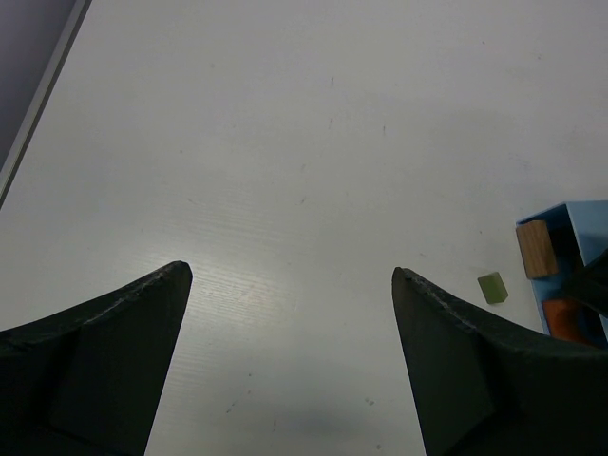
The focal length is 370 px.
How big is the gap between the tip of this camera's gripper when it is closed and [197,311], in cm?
23.7

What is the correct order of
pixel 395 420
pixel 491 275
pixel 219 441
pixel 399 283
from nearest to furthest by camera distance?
1. pixel 399 283
2. pixel 219 441
3. pixel 395 420
4. pixel 491 275

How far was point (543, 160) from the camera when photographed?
18.02 inches

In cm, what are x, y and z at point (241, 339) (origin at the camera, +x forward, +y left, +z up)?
(35.6, 5.9, -10.3)

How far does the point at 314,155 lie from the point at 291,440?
28.8 centimetres

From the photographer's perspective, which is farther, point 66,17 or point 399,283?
point 66,17

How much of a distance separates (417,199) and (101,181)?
33.7 cm

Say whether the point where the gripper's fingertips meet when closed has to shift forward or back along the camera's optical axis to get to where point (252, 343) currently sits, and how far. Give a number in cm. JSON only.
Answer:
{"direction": "forward", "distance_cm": 20.7}

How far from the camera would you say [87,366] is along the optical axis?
8.2 cm

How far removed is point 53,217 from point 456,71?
49.5 cm

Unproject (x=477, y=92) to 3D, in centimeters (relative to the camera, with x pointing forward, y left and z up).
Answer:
(47.1, -22.1, 17.7)

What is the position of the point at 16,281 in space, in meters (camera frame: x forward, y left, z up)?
(0.343, 0.267, -0.047)

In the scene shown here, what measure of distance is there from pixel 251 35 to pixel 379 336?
1.236 feet

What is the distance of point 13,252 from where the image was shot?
35.0 cm

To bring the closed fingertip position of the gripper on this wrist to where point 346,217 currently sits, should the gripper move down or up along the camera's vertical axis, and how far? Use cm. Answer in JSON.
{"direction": "up", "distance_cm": 3.2}

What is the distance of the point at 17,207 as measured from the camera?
361mm

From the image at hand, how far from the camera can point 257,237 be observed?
38.4 centimetres

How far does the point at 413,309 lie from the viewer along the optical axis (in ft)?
0.394

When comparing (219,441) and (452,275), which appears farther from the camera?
(452,275)

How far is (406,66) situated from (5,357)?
49.9 centimetres

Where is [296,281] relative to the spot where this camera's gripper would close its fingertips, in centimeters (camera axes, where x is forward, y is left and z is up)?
(22.8, 0.1, -3.4)

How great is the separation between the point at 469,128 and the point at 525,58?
150 millimetres

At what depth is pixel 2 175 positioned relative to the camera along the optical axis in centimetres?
38.3

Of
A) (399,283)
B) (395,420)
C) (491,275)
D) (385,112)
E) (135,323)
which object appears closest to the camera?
(135,323)

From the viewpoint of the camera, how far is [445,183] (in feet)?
1.411

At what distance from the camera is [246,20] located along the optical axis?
453 millimetres

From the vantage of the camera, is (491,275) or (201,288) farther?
(491,275)
